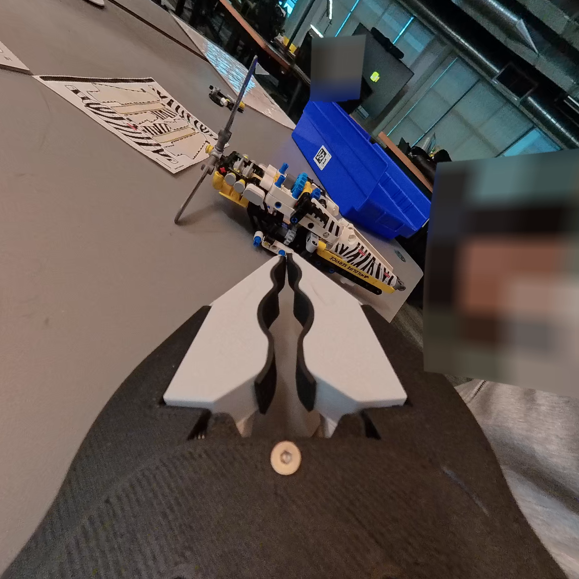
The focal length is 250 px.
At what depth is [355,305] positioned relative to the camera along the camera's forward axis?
97 mm

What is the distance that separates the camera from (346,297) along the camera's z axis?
0.102 meters

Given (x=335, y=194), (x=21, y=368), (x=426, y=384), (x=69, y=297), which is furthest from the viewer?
(x=335, y=194)

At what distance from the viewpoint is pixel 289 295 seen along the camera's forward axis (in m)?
0.209

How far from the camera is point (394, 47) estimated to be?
15.871 ft

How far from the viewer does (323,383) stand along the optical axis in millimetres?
69

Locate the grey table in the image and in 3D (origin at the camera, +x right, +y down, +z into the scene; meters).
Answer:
(87, 262), at (-0.099, -0.013, 0.124)

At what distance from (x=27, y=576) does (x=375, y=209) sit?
456 millimetres

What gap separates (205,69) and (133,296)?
51.5 cm

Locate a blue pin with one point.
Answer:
(281, 252)

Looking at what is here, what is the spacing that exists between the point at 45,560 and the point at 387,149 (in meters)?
1.953

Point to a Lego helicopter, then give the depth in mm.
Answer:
(301, 209), 196 mm

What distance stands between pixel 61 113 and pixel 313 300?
8.54 inches

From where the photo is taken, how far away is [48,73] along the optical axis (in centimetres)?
18.6

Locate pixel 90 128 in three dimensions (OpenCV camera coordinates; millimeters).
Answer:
(-142, -115, 180)

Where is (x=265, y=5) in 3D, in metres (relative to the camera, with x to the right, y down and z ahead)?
(-0.173, -2.127, 1.864)

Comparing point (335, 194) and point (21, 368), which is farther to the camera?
point (335, 194)

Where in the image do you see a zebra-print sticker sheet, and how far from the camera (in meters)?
[132, 121], 0.216 meters

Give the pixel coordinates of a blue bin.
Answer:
(357, 170)

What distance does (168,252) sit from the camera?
6.22 inches

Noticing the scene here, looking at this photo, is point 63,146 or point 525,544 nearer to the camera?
point 525,544

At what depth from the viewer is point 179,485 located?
4.7 centimetres

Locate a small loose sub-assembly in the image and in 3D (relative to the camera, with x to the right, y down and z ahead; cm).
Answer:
(222, 97), at (-10.8, -31.2, 40.7)
